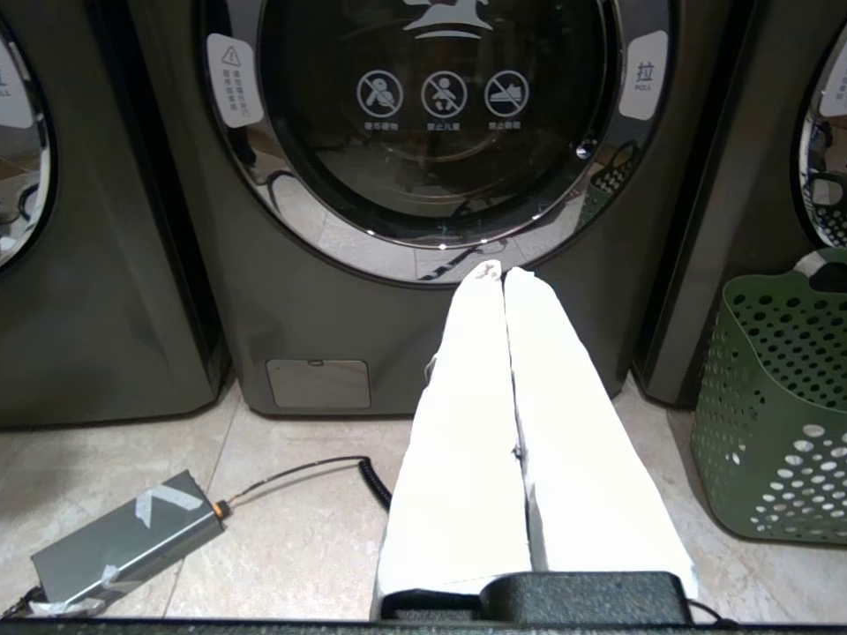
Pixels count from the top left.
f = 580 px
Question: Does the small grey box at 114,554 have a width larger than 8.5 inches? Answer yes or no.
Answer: No

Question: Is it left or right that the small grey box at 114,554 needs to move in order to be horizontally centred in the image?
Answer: right

